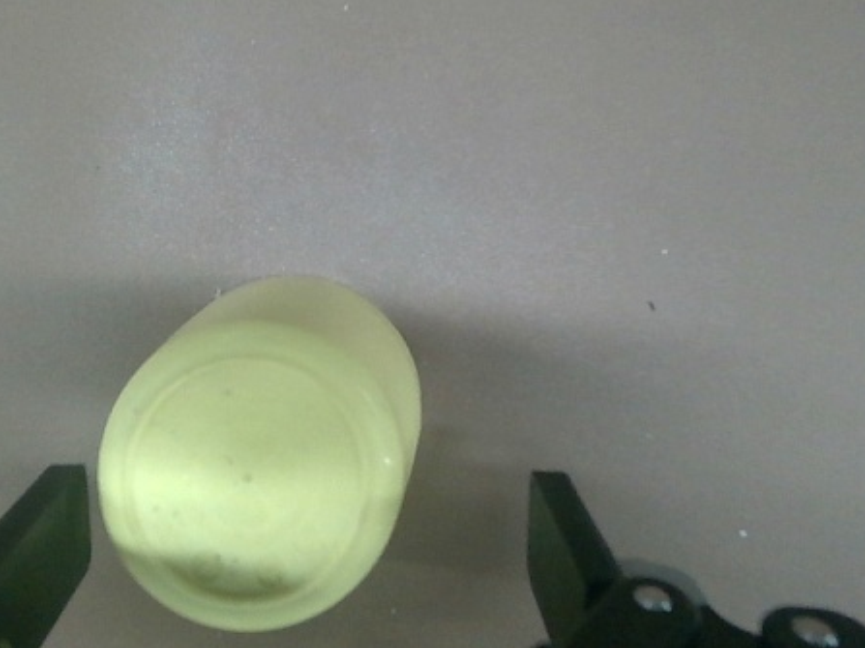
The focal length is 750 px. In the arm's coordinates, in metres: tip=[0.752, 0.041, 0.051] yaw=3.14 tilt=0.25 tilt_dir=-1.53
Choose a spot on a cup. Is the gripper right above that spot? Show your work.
Cup: pixel (262, 459)
Spot straight below the gripper: (315, 490)
Error right in the image ≈ -0.007 m
Error up in the image ≈ 0.012 m
Image right, in the arm's axes = (cos(yaw), sin(yaw)) = (cos(3.14), sin(3.14)) = (-1.000, 0.002)
Image up, in the arm's axes = (-sin(yaw), cos(yaw)) = (-0.002, -1.000)
Move = error right × image right + error up × image up = -0.007 × (-1.000, 0.002) + 0.012 × (-0.002, -1.000) = (0.007, -0.012) m
Goal = tip + move = (0.752, 0.041) + (0.007, -0.012) = (0.759, 0.029) m
Length of the move = √(0.007² + (-0.012)²) = 0.014 m
Lined up (within 0.02 m)? 0.014 < 0.02, so yes
